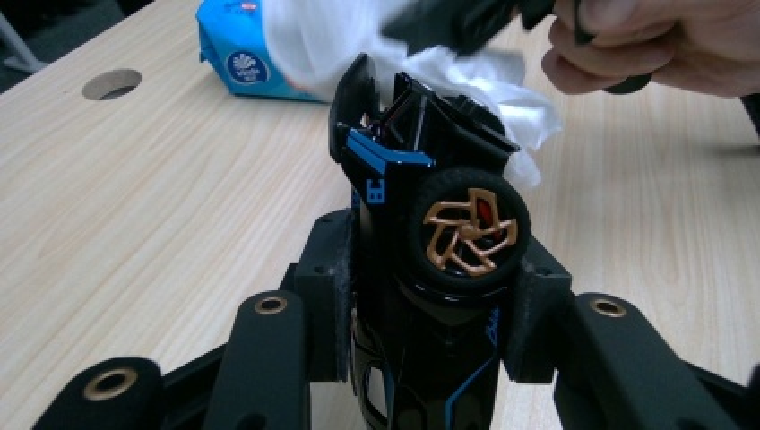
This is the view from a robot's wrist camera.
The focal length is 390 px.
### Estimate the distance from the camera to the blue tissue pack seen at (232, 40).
11.2 inches

